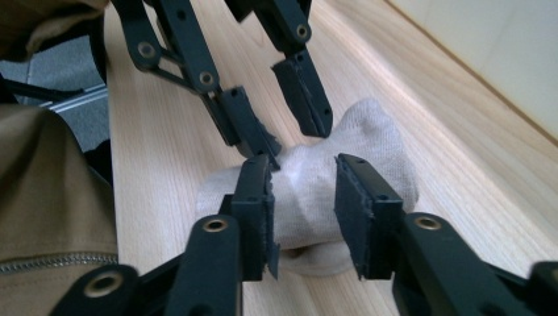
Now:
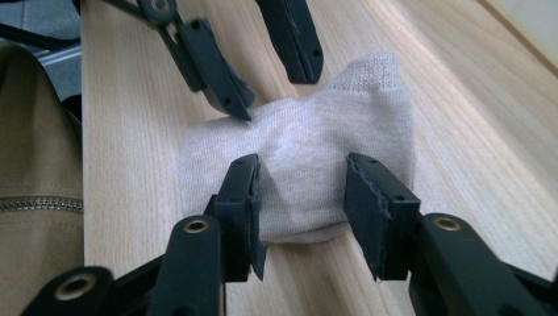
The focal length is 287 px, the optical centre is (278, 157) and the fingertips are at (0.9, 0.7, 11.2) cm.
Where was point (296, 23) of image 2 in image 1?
[308, 88]
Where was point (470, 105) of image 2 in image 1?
[457, 148]
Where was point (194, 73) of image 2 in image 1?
[230, 130]
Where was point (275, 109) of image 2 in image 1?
[290, 153]
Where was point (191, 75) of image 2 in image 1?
[228, 132]
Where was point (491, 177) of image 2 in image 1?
[483, 211]
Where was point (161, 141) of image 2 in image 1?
[187, 192]
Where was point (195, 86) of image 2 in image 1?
[231, 141]
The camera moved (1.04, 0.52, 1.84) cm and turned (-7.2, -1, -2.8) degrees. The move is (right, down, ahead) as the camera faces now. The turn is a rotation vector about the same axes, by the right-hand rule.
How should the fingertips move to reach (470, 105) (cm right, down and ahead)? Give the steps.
Same point in image 1: (457, 148)
Lens distortion: small
Without the rotation = (457, 148) rotated by (7.2, 1, 2.8) degrees = (467, 120)
Parallax in y = 120 - 105 = 15 px
Pixels from centre = 120 - 157 = -37 px
Depth = (focal length × move down - pixels from centre × move ahead) / parallax = (287 × 0.52 - (-37) × 1.84) / 15 = (149.24 - (-68.08)) / 15 = 217.32 / 15 = 14.5 cm
Right of the camera = (x - centre x) × depth / focal length = (470 - 278) × 14.5 / 287 = 9.7 cm
Down from the camera = (y - centre y) × depth / focal length = (105 - 157) × 14.5 / 287 = -2.6 cm
From the fingertips = (right, down, depth) - fingertips = (9.7, -2.6, 14.5) - (0.9, 0.7, 11.2) = (8.8, -3.3, 3.3) cm
Would closing now pinch that exact spot? no
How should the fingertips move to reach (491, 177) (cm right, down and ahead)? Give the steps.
Same point in image 1: (483, 211)
Lens distortion: small
Without the rotation = (483, 211) rotated by (7.2, 1, 2.8) degrees = (485, 185)
Parallax in y = 185 - 177 = 8 px, too small to triangulate
Depth by eye ≈ 12.0 cm
Right of the camera = (x - centre x) × depth / focal length = (491 - 278) × 12.0 / 287 = 8.9 cm
Down from the camera = (y - centre y) × depth / focal length = (177 - 157) × 12.0 / 287 = 0.8 cm
From the fingertips = (right, down, depth) - fingertips = (8.9, 0.8, 12.0) - (0.9, 0.7, 11.2) = (8.0, 0.1, 0.8) cm
Would closing now pinch that exact spot? no
